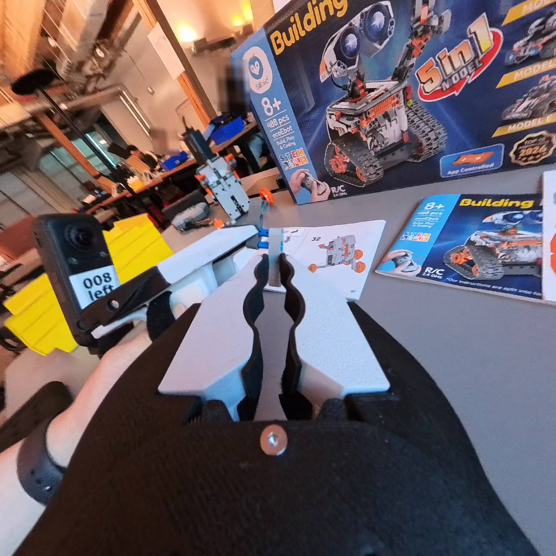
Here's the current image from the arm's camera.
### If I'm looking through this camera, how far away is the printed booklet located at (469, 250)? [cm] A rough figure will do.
Roughly 20 cm.

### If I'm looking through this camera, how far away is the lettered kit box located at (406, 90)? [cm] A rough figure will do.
Roughly 24 cm.

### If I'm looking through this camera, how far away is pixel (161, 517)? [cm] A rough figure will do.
Roughly 4 cm.

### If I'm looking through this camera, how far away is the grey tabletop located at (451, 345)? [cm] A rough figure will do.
Roughly 16 cm.

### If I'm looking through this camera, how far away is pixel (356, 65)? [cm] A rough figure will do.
Roughly 24 cm.

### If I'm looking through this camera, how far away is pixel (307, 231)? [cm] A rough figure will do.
Roughly 34 cm.

